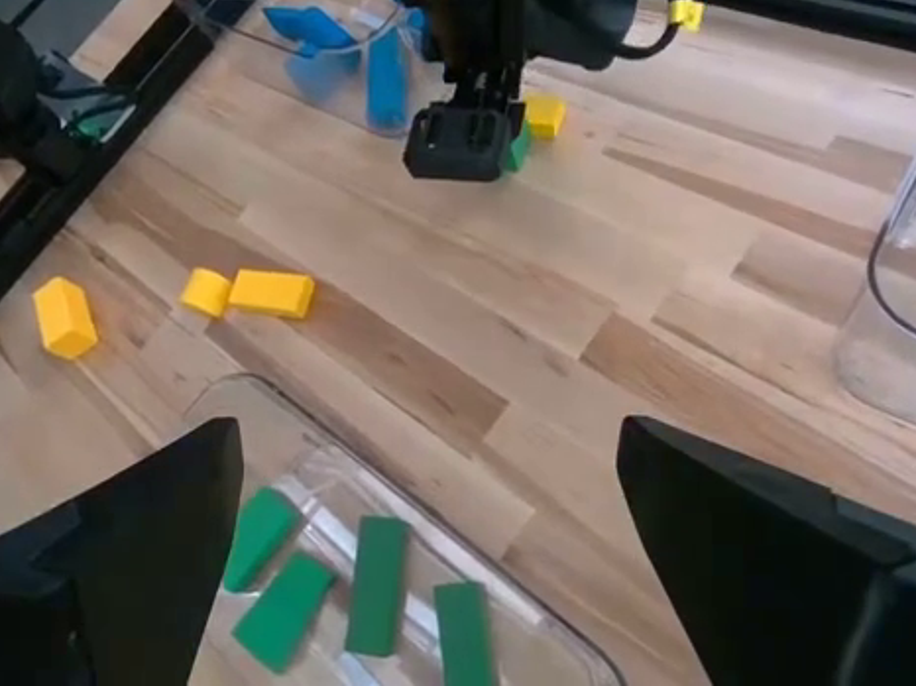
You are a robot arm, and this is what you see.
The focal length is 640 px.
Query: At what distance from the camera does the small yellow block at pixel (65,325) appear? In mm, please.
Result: about 518 mm
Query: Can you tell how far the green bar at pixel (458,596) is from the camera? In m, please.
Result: about 0.355 m
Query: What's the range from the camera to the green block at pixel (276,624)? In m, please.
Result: about 0.380 m
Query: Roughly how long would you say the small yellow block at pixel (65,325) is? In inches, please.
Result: about 2.8 in
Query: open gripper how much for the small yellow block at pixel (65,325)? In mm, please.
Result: about 40 mm
